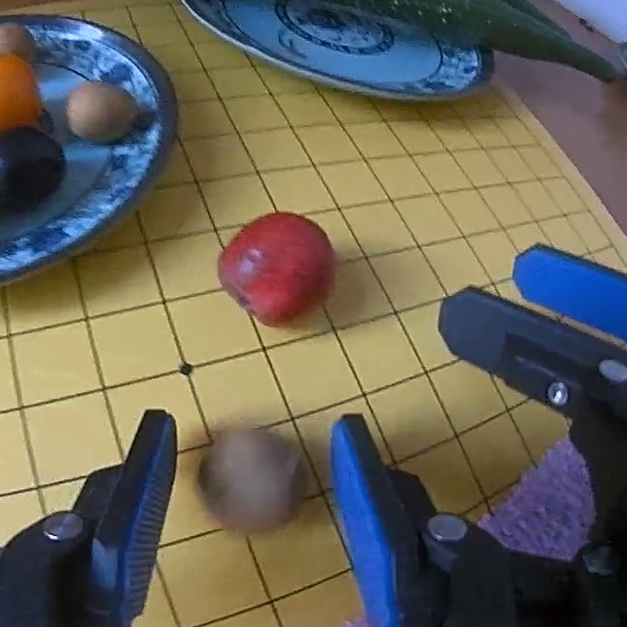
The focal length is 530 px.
Is the brown kiwi more than 56 millimeters in width? Return a boolean. -> false
Does the blue-patterned fruit plate at <147, 83> appear to the left or to the right of the brown kiwi in the frame? -> left
Ignoring left and right, is the blue-patterned fruit plate at <147, 83> up or down from the brown kiwi in the picture? -> up
